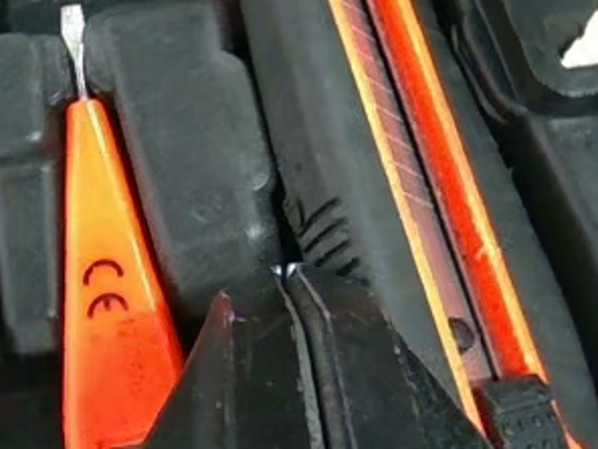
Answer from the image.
### If I'm looking through this camera, how far away is the black-and-orange utility knife at 386,172, in centimeters?
11.2

### From this vantage point, how far off is the spot at 104,181, in centimeters?
11.4

### The spot at 471,17 is how far from the camera, in centimeters?
12.5

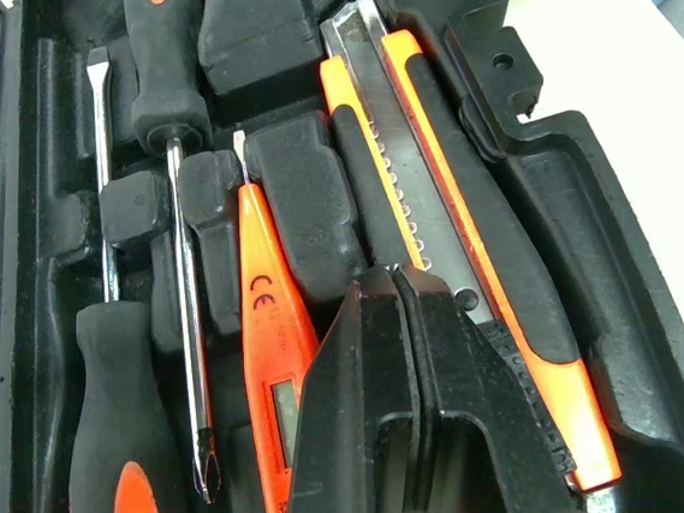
### If I'm looking through this camera, how far away is the spot at 611,457, in centimeters?
8.8

### From this vantage point, how far off is the flat black-and-orange utility knife at 475,233, in centimeters?
10.8

### The slim red-handled screwdriver at 272,329 is how far from the camera, in centimeters?
10.8

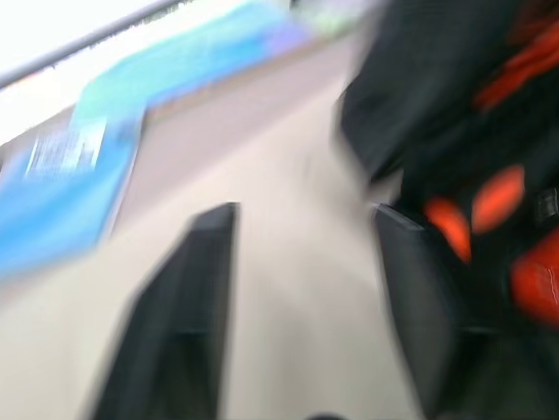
### If I'm looking through this camera, how far away is the spot at 280,62, in centimeters?
35.3

### From this vantage point, how far off is the case at 519,155, in centimeters?
13.5

### The spot at 474,358 is how far from the camera, in centimeters?
7.7

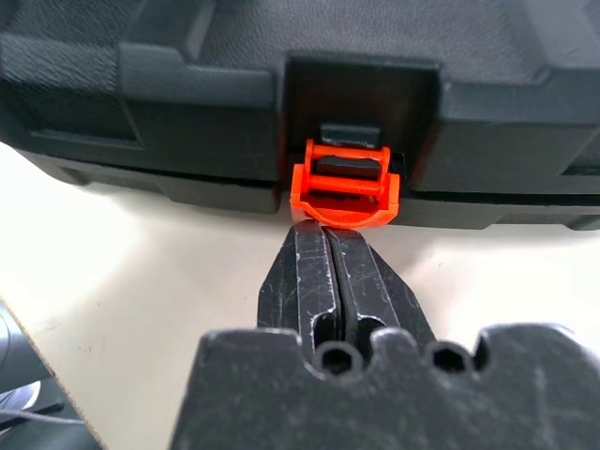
### If I'm looking through this camera, how far away is the latch at 344,185, in centimeters?
9.8

### From this vantage point, how far off is the spot at 196,29, in centimeters?
9.0

### The spot at 577,51 is how far from the camera, in centimeters?
8.5

